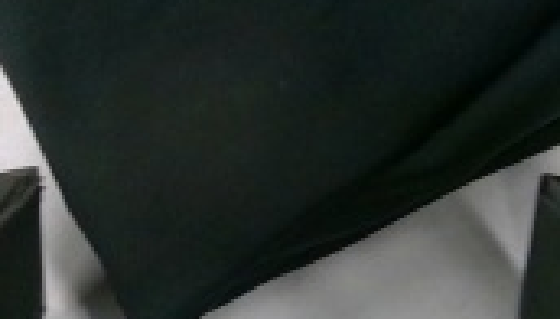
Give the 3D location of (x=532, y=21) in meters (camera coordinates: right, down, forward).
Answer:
(0.031, -0.017, 0.092)

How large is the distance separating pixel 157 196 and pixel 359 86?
1.13 inches

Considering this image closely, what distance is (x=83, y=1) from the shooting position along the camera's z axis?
96 mm

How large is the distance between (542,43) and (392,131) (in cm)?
2.2

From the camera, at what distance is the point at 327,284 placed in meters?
0.106

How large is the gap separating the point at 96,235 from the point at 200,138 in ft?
0.060

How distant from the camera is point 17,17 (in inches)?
3.72

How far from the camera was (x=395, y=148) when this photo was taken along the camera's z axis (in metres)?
0.088

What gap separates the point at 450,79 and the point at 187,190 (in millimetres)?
35

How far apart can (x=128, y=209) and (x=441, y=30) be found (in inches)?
1.78

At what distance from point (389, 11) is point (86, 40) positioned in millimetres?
40

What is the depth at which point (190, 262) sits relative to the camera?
86 millimetres

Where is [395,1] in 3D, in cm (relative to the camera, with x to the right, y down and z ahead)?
(1.5, -2.1, 9.4)

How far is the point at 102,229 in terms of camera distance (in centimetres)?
8.8

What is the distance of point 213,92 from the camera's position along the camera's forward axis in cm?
9.0

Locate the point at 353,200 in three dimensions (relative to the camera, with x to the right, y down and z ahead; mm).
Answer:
(9, 5, 88)

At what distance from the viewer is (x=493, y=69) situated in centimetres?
9.1

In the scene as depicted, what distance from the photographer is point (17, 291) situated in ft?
0.254
